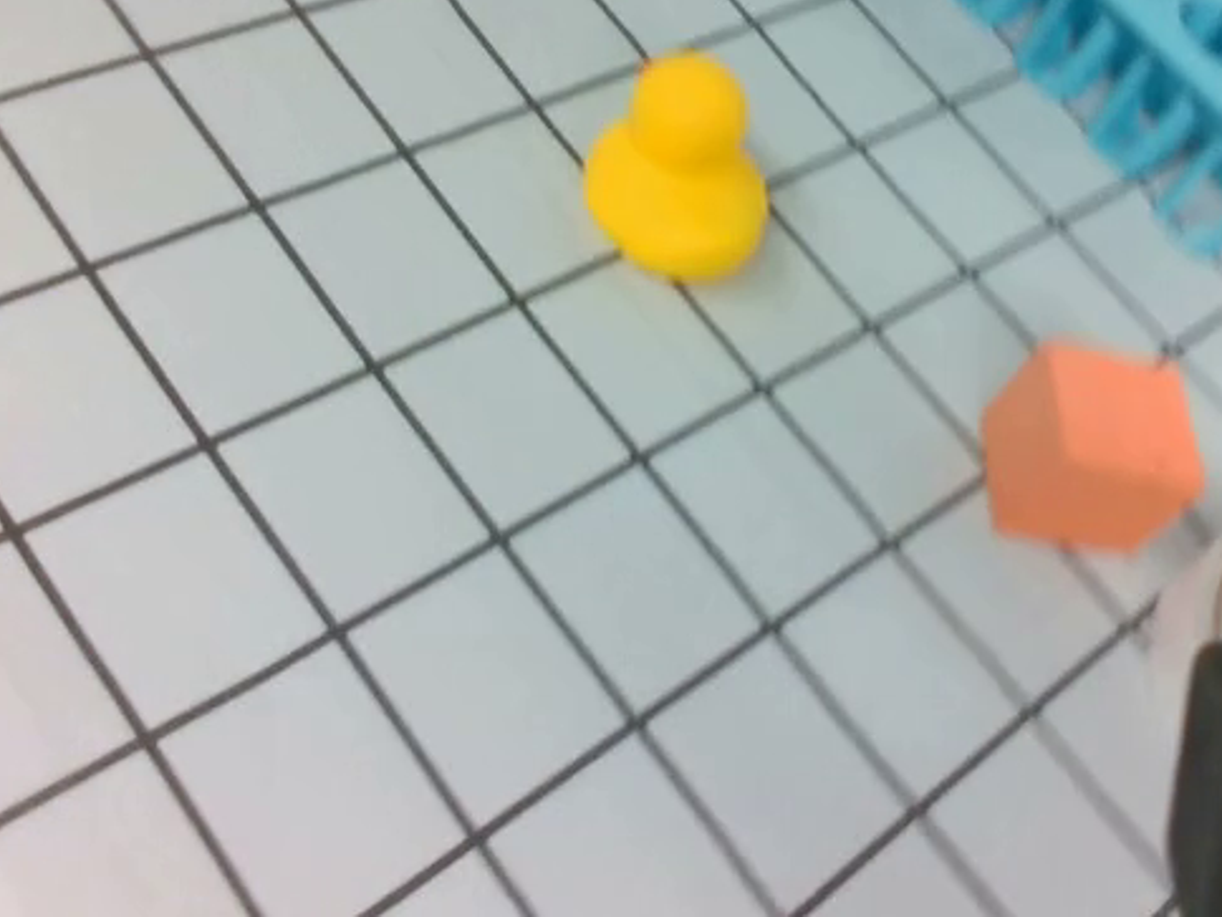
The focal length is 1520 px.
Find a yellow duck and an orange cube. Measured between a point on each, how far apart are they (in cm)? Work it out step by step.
Yellow duck: pixel (675, 190), depth ≈ 36.9 cm
Orange cube: pixel (1089, 430), depth ≈ 35.0 cm
Difference across the image ≈ 11.0 cm
Depth difference = 36.9 - 35.0 = 1.9 cm
Straight-line distance = √(difference across the image² + depth difference²) = √(11.0² + 1.9²) = 11.2 cm
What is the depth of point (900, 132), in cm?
44.2
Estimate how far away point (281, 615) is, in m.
0.30
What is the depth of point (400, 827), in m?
0.29
